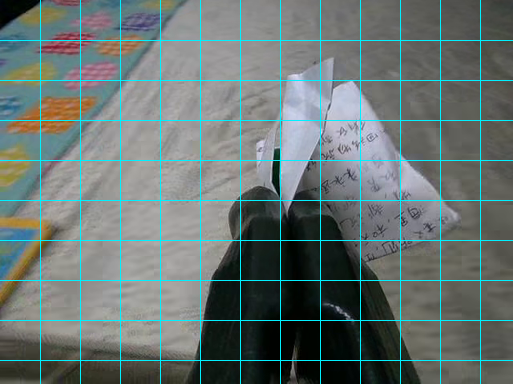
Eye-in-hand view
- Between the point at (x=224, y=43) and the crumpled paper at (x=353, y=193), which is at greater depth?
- The point at (x=224, y=43).
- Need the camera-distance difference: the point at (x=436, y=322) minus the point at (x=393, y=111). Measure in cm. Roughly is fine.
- About -31cm.
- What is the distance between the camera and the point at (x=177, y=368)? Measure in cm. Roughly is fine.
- About 35cm.
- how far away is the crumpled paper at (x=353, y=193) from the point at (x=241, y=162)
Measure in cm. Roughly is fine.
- About 46cm.
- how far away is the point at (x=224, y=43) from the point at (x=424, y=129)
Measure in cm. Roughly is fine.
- About 59cm.
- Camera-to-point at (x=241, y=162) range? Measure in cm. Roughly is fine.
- About 56cm.
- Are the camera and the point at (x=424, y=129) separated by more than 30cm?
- Yes.
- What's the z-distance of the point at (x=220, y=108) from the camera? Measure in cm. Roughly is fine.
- About 69cm.
